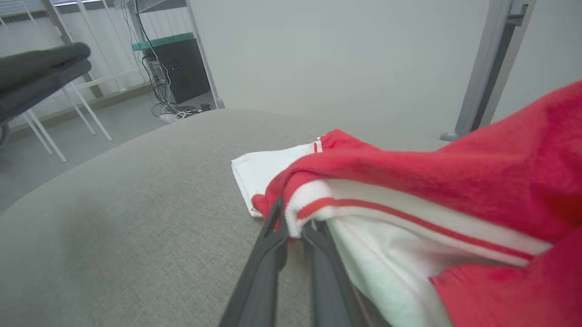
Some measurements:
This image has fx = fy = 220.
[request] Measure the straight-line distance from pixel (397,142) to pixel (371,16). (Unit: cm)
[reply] around 42.2 cm
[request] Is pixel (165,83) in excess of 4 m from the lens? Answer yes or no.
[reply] no
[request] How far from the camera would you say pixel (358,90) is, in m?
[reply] around 0.648 m
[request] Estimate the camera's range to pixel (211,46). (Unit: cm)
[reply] around 91.6 cm
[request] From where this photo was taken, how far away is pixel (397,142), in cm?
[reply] around 29.2 cm
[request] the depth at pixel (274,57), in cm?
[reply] around 76.7 cm
